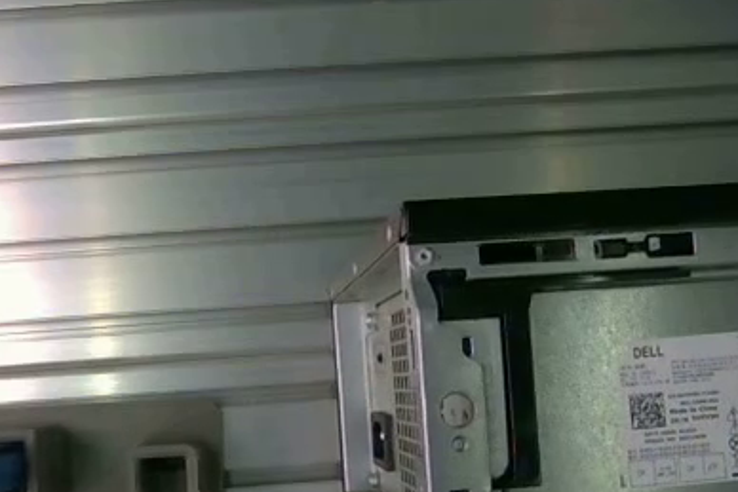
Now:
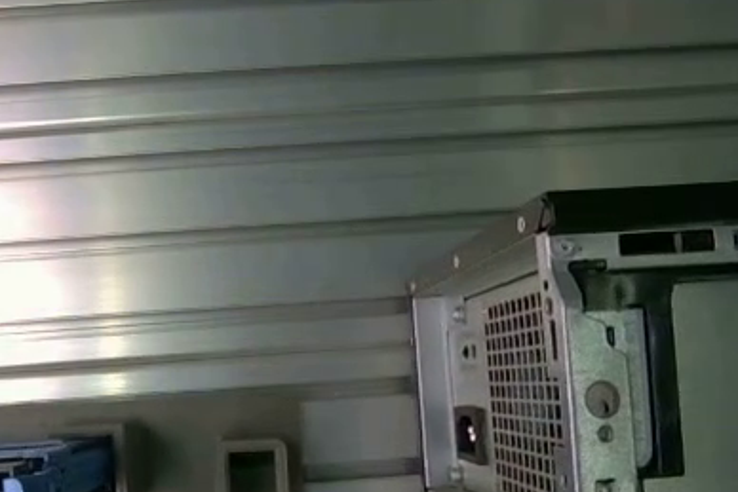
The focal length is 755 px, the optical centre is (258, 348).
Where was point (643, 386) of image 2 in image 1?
[500, 396]
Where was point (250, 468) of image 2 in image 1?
[173, 472]
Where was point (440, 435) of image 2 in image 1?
[361, 441]
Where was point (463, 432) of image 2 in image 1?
[376, 437]
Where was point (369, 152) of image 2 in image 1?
[293, 158]
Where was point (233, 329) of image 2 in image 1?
[155, 335]
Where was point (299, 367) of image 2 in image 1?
[221, 372]
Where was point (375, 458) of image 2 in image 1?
[297, 464]
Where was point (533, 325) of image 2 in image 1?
hidden
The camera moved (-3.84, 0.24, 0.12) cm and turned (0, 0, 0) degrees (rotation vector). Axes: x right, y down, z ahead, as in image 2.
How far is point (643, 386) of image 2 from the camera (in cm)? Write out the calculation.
Same point in image 1: (500, 396)
Lens distortion: small
With the camera's turn undone = (500, 396) rotated by (0, 0, 0) degrees = (500, 396)
Disparity in x = 500 - 643 = -143 px
Pixels from centre = 500 - 258 = 242 px
Depth = (focal length · move right - pixels from centre · move ahead) / disparity = (755 · (-3.84) - 242 · 0.12) / (-143) = (-2899.2 - 29.04) / (-143) = -2928.24 / (-143) = 20.5 cm
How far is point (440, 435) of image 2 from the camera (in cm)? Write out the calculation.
Same point in image 1: (361, 441)
Lens distortion: small
With the camera's turn undone = (361, 441) rotated by (0, 0, 0) degrees = (361, 441)
Disparity in x = 361 - 440 = -79 px
Pixels from centre = 361 - 258 = 103 px
Depth = (focal length · move right - pixels from centre · move ahead) / disparity = (755 · (-3.84) - 103 · 0.12) / (-79) = (-2899.2 - 12.36) / (-79) = -2911.56 / (-79) = 36.9 cm
